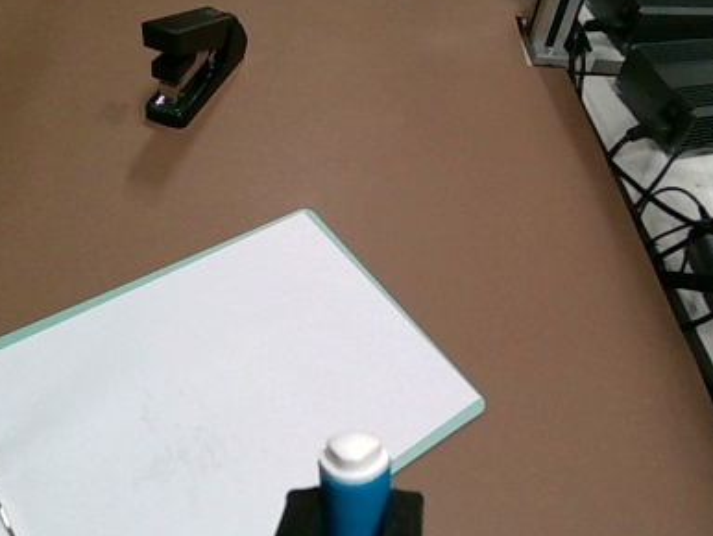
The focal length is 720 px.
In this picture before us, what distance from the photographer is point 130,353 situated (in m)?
0.485

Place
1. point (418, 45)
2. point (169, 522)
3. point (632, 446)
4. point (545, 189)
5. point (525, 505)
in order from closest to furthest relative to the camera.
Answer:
point (169, 522) → point (525, 505) → point (632, 446) → point (545, 189) → point (418, 45)

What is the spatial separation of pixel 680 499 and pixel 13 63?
66.5cm

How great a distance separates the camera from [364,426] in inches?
18.44

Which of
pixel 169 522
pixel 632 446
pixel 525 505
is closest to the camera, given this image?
pixel 169 522

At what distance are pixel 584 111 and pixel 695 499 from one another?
420 millimetres

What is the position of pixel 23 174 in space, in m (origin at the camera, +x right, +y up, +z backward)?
(-0.263, 0.074, -0.584)

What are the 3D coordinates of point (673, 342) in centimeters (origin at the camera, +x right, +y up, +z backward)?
(25.0, -5.9, -54.6)

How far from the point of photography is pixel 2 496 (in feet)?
1.359

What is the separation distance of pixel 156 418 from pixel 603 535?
0.291 metres

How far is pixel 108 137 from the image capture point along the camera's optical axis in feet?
2.042

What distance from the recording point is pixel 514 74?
762 millimetres

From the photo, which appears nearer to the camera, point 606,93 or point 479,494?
point 479,494

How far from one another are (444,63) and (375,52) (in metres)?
0.073

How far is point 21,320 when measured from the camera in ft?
1.625

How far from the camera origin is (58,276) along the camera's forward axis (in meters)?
0.523

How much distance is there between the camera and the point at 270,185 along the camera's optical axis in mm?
608

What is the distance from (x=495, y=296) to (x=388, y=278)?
0.085m

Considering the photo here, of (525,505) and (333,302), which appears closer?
(525,505)

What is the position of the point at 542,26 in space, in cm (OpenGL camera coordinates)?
(20.9, 27.0, -79.1)

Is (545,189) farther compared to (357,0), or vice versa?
(357,0)

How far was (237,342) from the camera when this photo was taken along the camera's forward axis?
1.642ft

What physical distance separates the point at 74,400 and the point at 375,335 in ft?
0.664
